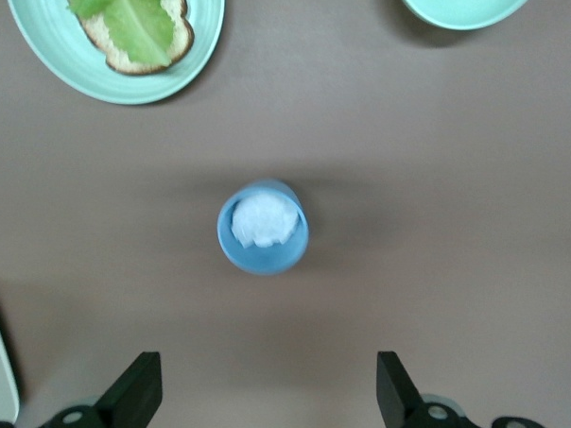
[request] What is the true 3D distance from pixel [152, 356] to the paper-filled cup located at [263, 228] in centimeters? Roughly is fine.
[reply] Somewhere around 23 centimetres.
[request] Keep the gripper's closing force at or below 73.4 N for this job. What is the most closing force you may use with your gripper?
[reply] 73.4 N
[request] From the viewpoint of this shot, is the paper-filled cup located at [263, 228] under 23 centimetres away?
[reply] Nope.
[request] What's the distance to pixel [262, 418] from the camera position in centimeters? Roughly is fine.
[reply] Approximately 50 centimetres.
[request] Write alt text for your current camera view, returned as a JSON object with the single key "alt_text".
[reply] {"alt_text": "Overhead view of a blue cup with white contents on a plain surface, with a plate of bread and lettuce nearby and black gripper fingers at the bottom edge."}
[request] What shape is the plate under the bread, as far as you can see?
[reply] Round
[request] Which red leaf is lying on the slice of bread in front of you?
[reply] The leaf on the bread is green, not red.
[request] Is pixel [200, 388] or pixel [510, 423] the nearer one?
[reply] Closer: pixel [510, 423]
